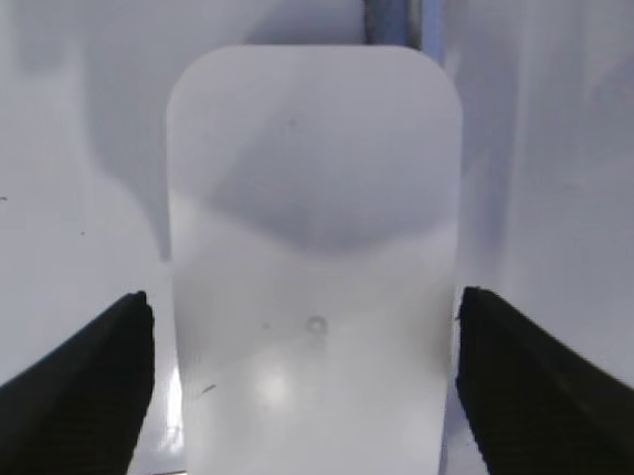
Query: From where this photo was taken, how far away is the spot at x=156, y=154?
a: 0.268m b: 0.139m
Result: b
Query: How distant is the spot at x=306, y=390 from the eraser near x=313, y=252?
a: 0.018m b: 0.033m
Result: b
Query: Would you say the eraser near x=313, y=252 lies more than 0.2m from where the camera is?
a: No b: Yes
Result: a
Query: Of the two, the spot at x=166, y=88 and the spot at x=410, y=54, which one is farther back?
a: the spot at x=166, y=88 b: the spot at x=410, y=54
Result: a
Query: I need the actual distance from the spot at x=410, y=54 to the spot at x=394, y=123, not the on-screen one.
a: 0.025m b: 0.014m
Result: b
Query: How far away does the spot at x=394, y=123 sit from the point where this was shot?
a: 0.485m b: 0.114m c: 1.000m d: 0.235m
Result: b
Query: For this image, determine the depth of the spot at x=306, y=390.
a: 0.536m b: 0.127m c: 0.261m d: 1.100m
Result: b
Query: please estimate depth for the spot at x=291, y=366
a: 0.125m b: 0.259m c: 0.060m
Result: a
